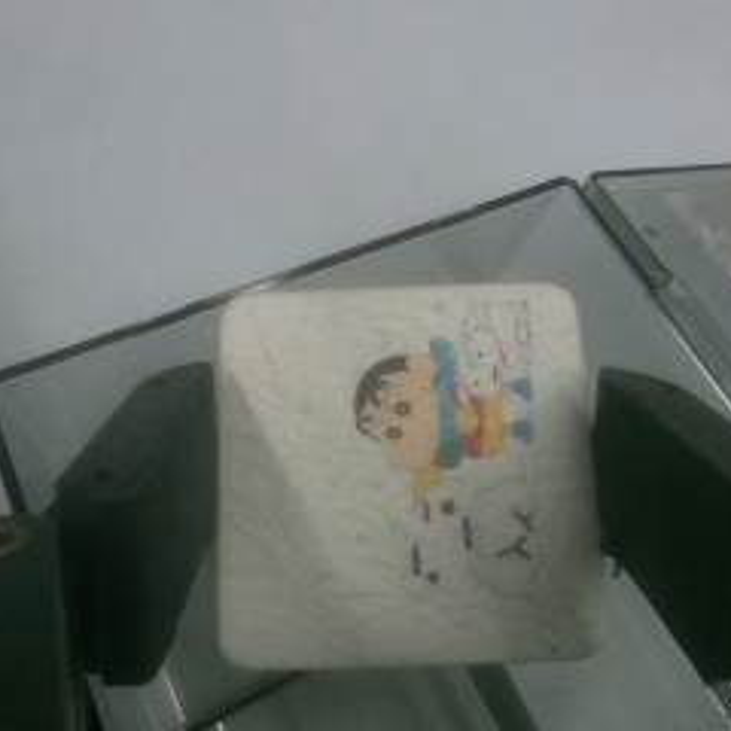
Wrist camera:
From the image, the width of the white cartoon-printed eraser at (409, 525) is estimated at 50 millimeters.
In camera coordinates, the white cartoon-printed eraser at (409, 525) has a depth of 88 millimeters.
